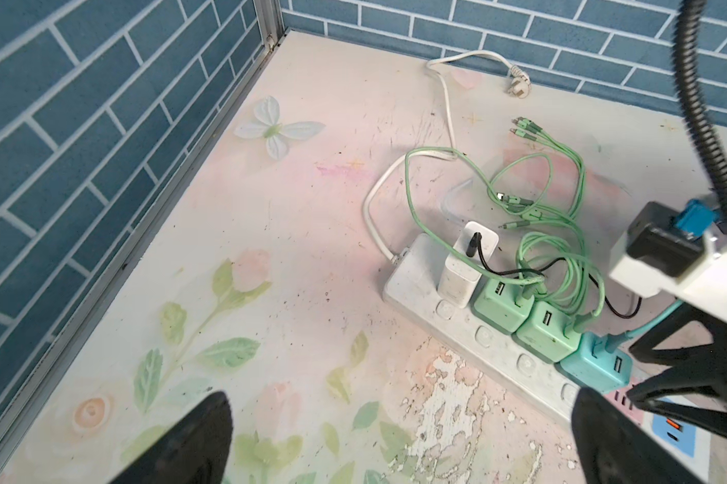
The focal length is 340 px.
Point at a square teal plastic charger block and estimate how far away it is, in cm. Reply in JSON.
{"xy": [543, 335], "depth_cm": 29.1}
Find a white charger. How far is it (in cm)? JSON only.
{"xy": [458, 282], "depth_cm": 30.6}
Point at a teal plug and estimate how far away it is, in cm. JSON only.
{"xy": [594, 367], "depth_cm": 27.5}
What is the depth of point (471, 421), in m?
0.314
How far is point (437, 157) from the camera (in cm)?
47.8
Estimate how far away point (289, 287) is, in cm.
36.2
